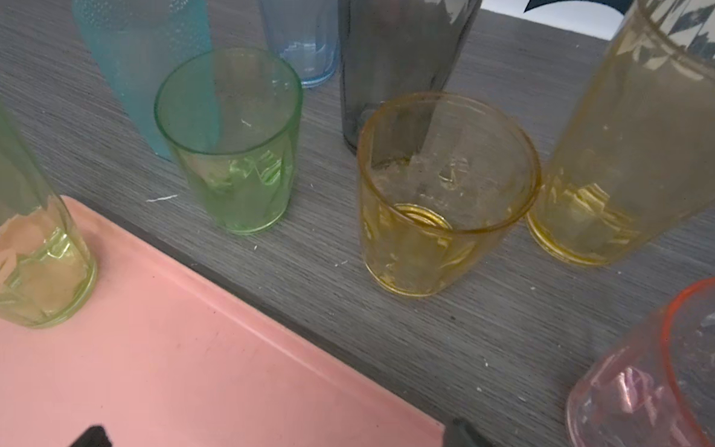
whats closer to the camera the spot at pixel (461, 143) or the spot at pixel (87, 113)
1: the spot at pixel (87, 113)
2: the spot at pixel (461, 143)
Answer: 2: the spot at pixel (461, 143)
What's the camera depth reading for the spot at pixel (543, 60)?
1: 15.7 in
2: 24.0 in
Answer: 1: 15.7 in
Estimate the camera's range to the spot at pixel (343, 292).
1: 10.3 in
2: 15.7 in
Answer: 1: 10.3 in
